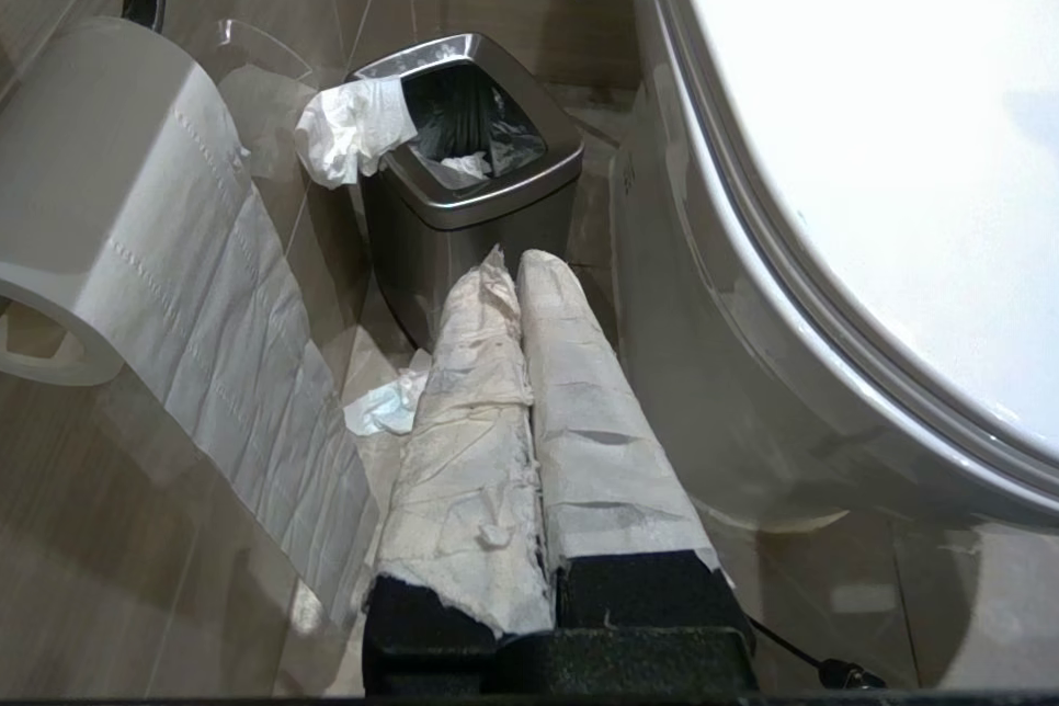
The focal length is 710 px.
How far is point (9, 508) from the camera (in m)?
0.312
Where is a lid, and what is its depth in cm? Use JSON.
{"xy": [475, 93], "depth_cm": 80.2}
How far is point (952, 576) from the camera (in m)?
0.711
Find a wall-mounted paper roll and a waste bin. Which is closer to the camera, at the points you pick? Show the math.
Wall-mounted paper roll: at (100, 219), depth ≈ 20.6 cm
Waste bin: at (446, 214), depth ≈ 65.6 cm
Comparison: 20.6 < 65.6
Answer: wall-mounted paper roll
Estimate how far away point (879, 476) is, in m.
0.418
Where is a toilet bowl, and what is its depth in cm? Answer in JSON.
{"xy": [879, 178], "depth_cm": 41.2}
